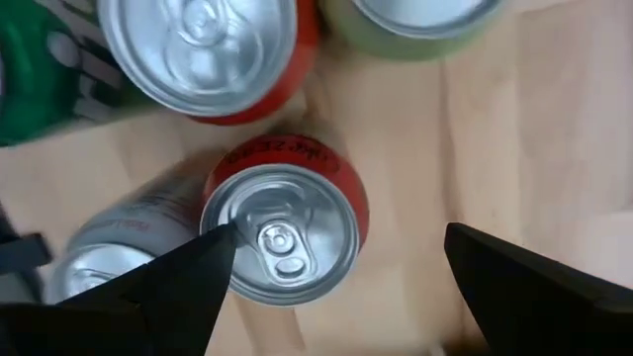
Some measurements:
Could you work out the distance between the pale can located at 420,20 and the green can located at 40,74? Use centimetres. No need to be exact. 13 cm.
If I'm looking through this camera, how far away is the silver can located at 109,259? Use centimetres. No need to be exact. 12 cm.
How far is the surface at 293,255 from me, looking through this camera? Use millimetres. 111 mm.
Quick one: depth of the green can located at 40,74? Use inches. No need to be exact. 4 in.
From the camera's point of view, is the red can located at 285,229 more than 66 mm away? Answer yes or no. Yes.
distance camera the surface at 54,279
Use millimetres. 119 mm.
